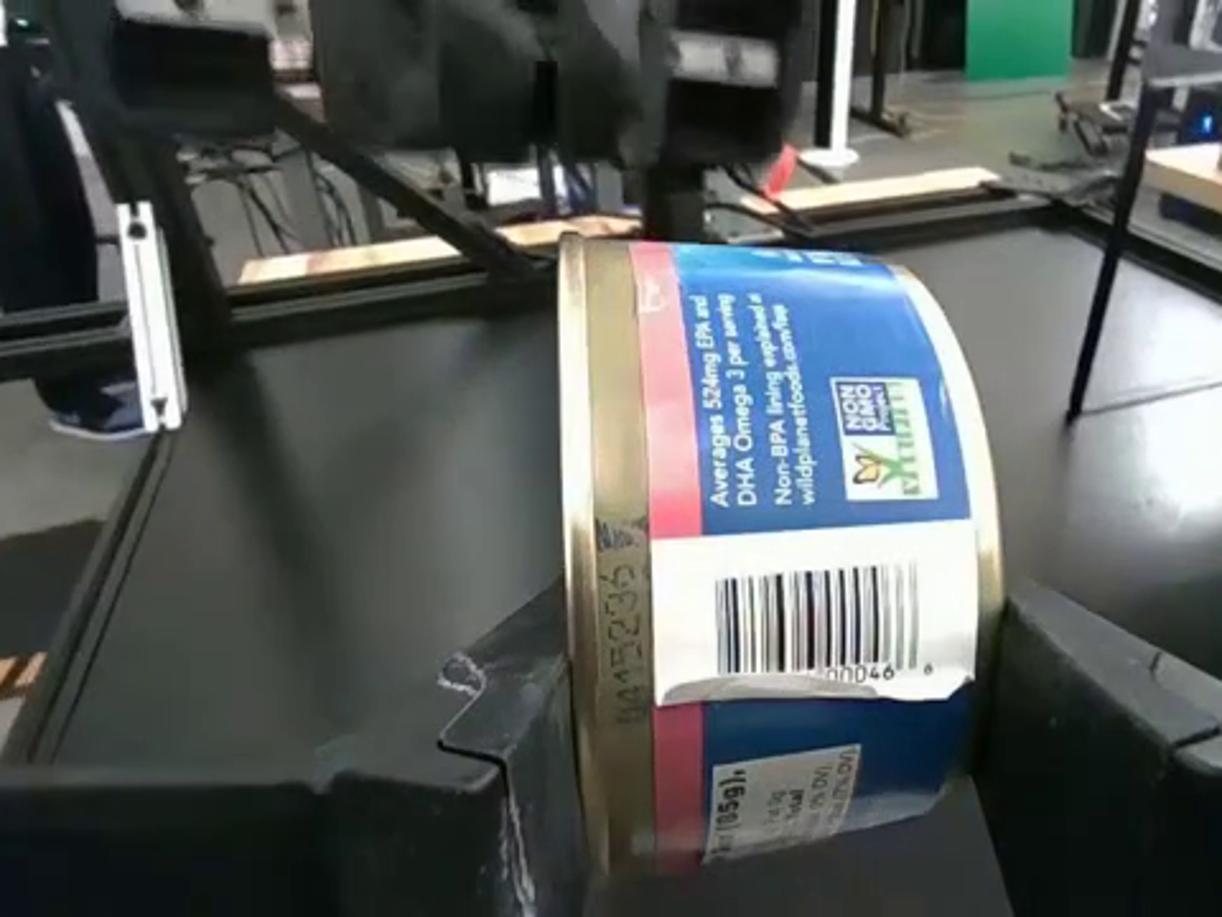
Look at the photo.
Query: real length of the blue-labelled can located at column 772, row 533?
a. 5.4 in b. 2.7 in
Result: b.
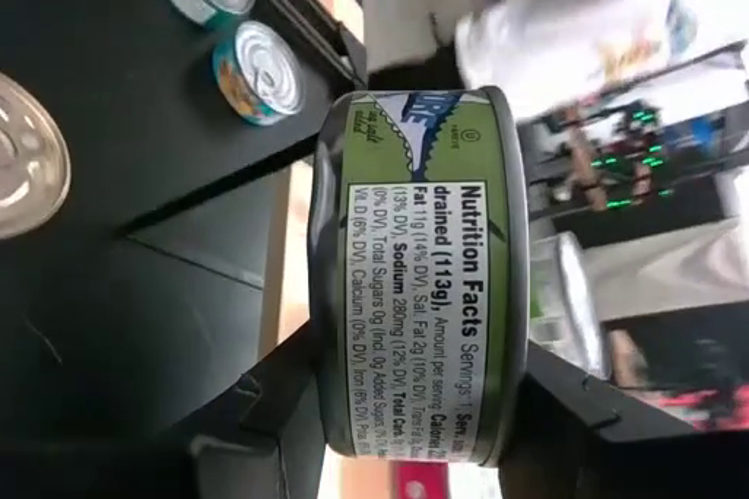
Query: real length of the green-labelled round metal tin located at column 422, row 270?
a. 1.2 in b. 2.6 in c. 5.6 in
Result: b.
